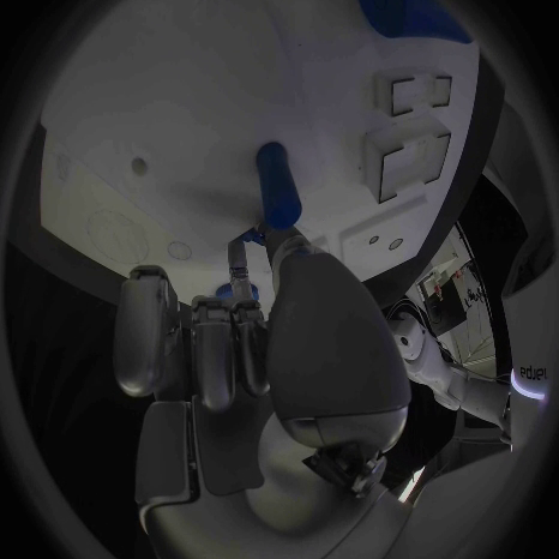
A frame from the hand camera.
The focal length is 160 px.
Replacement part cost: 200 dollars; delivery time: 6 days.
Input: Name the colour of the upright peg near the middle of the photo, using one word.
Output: Blue
Input: The spot at pixel (278, 167) to the spot near (278, 185), how far? Round it. Write numbers in words.
Output: one centimetre
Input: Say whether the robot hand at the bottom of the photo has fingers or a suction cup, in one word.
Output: Fingers
Input: Under 8 centimetres from the camera, the spot near (278, 185)? Answer yes or no.
Output: yes
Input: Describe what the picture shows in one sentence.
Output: A dark robotic hand with several fingers reaches toward a pale work surface with a peg and raised square frames on it, with part of a white robot at the right.
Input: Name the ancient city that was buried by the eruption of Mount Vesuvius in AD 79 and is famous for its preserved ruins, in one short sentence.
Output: The city was Pompeii.
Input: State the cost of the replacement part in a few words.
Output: 200 dollars
Input: Find the depth of the spot at pixel (278, 167). Round it. Write numbers in words.
Output: seven centimetres
